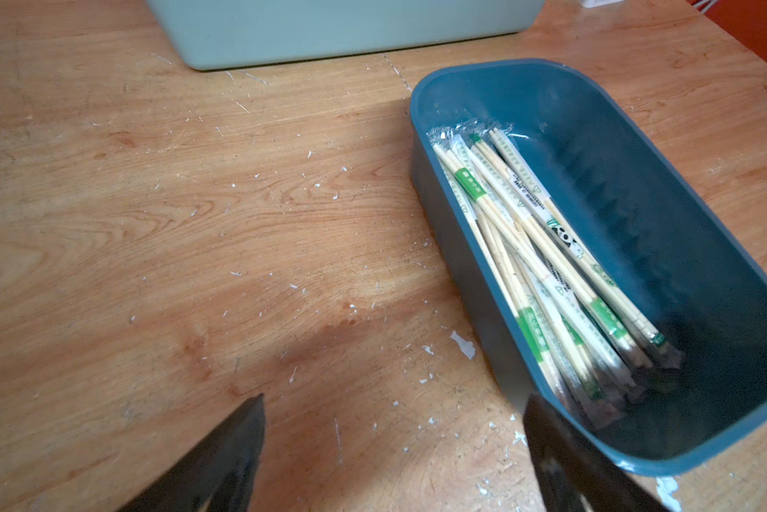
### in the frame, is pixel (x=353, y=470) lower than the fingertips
yes

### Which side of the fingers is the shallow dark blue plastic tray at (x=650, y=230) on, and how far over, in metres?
0.191 to the right

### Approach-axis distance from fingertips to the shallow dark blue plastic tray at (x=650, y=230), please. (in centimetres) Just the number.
13.1

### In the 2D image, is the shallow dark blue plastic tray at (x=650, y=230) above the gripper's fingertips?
yes

